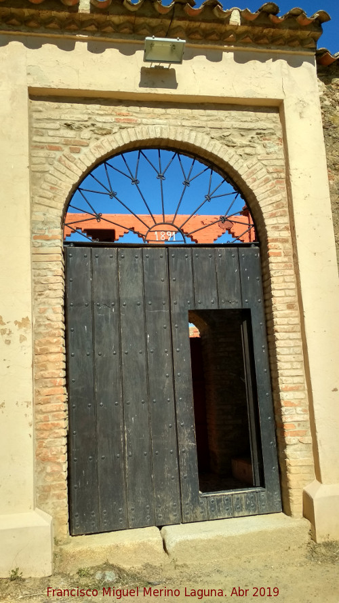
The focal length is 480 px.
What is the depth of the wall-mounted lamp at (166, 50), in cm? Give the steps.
Edge pixels: (143, 49), (184, 52)
True size ≈ 36.1 cm
Size in the image = √((184 - 143)² + (52 - 49)²) = 41 px
Depth = focal length × true size / size in the image = 480 × 36.1 / 41 = 422.6 cm
